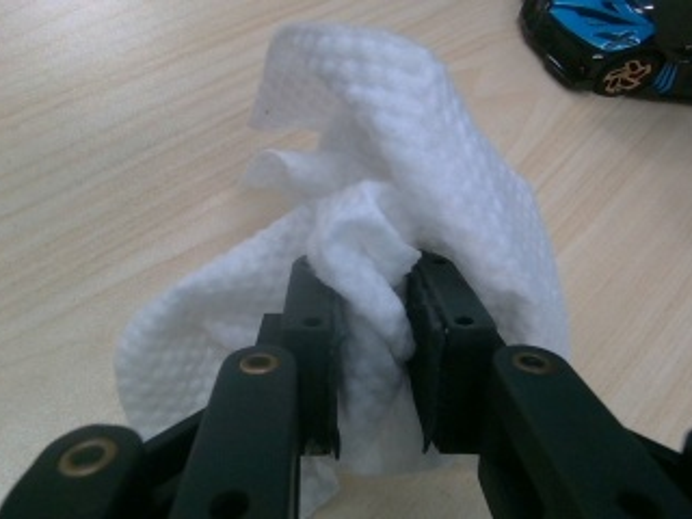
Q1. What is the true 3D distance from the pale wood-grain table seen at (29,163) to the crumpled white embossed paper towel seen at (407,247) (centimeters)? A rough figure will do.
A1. Roughly 11 centimeters in a straight line.

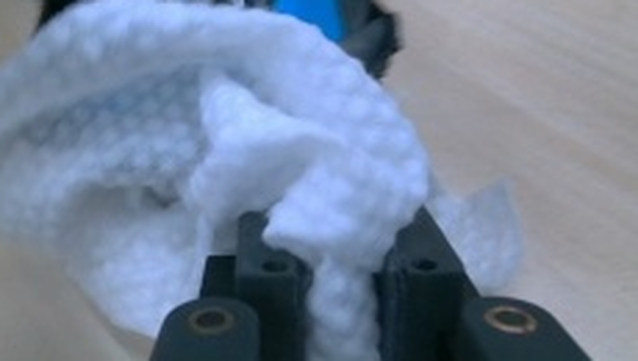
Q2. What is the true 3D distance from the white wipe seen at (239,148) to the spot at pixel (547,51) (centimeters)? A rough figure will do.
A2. Roughly 9 centimeters in a straight line.

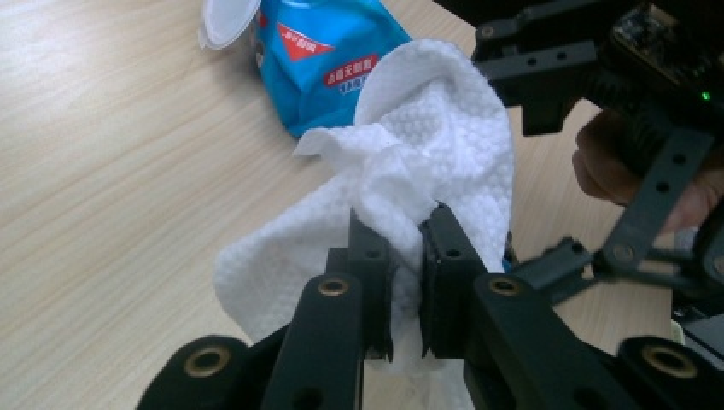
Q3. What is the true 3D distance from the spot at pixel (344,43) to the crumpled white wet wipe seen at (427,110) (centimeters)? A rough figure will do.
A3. Roughly 17 centimeters in a straight line.

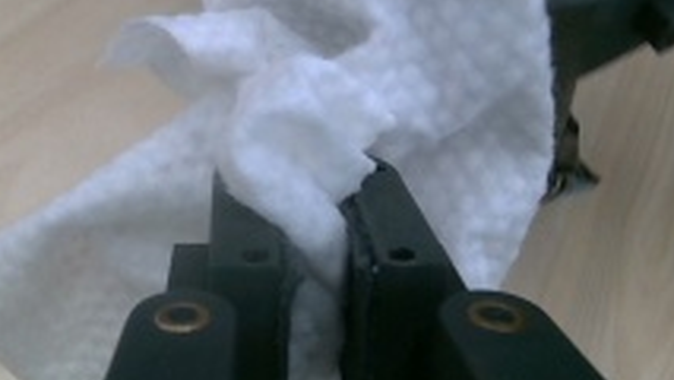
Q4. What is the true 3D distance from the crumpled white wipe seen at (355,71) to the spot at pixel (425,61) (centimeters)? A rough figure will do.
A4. Roughly 1 centimeter in a straight line.

